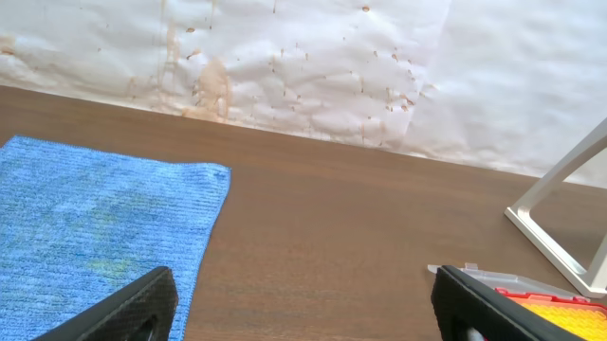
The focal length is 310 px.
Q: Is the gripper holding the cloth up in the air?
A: No, the cloth is lying on the table.
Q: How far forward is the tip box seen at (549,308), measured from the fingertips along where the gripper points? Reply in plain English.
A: Looks like 4.9 inches.
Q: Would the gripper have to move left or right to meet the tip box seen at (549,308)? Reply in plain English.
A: Right!
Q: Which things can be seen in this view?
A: A blue cloth, a red and yellow item with a clear plastic part, a white frame, a brown tabletop, a stained white sheet and two dark gripper fingers.
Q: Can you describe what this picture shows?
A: A brown tabletop holds a folded blue cloth on the left and a red and yellow item with a clear plastic part on the right, with a white frame beside it, a stained white sheet behind, and two dark gripper fingers at the bottom.
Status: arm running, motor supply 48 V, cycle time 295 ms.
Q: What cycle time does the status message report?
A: The reported cycle time is 295 ms.
